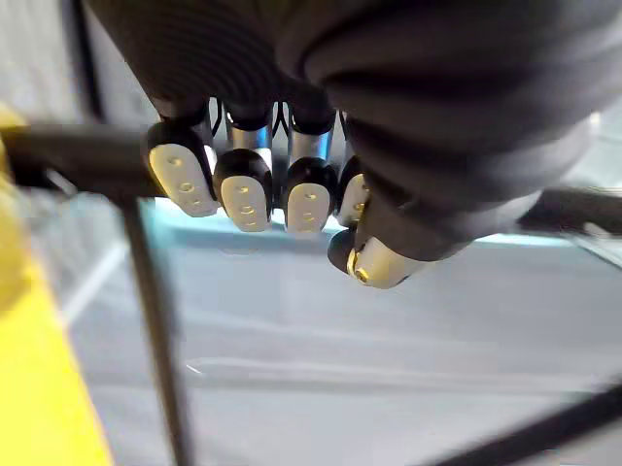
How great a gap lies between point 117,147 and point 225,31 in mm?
88

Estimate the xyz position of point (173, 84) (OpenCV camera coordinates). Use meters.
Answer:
(-0.035, -0.039, 0.072)

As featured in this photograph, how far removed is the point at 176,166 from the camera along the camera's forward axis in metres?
0.095

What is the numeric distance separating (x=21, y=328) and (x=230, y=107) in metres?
0.121

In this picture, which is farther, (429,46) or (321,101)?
(321,101)

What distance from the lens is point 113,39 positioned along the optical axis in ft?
0.233

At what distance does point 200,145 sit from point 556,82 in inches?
3.55

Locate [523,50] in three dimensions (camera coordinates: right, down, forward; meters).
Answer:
(0.031, -0.029, 0.044)

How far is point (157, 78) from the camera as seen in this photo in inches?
2.79

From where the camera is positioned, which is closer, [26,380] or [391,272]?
[391,272]

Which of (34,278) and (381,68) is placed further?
(34,278)

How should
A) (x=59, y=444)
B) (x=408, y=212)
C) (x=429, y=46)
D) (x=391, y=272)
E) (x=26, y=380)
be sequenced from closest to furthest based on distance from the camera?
(x=429, y=46), (x=408, y=212), (x=391, y=272), (x=26, y=380), (x=59, y=444)

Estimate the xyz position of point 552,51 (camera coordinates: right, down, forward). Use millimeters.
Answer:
(35, -28, 43)

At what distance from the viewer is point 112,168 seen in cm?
11.9

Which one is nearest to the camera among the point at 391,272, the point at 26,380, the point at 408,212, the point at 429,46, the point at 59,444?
the point at 429,46

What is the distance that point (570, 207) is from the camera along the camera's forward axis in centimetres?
13.7

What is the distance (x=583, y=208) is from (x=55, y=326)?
243 mm

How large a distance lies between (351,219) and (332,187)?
0.047 feet

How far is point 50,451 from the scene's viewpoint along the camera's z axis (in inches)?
5.65

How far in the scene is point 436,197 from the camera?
0.061m

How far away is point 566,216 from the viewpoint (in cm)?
13.9

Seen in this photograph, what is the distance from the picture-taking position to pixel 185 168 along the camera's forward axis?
0.096 metres

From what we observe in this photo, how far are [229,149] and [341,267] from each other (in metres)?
0.067
